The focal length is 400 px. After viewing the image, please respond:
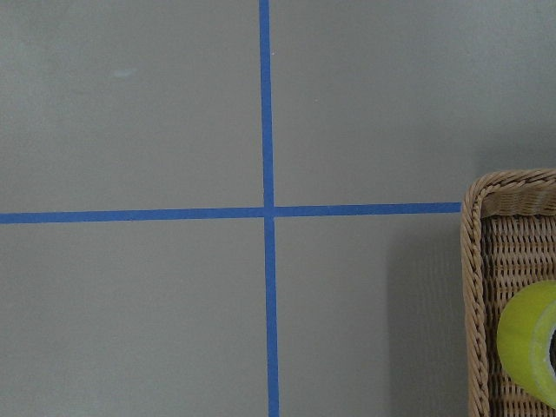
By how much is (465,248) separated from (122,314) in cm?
32.2

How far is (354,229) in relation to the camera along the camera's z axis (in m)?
0.401

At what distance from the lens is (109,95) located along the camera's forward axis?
1.349ft

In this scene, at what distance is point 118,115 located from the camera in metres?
0.410

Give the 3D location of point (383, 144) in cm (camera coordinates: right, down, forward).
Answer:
(10.6, -6.6, 40.7)

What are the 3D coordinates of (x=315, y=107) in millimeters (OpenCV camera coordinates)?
(38, -105, 410)

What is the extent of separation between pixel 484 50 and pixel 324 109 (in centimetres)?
17.6

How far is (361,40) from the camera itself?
0.414 m

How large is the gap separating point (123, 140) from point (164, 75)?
79 millimetres

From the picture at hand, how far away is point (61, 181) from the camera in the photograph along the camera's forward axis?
40.6 cm

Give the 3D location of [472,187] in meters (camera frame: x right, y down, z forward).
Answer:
(0.163, -0.019, 0.338)

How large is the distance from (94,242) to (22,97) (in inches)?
6.61

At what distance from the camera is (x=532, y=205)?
1.219ft

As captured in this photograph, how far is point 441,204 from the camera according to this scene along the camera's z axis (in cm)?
40.2

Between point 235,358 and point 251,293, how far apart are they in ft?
0.212

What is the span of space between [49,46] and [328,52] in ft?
0.944

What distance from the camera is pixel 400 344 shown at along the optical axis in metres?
0.393

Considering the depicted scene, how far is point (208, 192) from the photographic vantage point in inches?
15.92
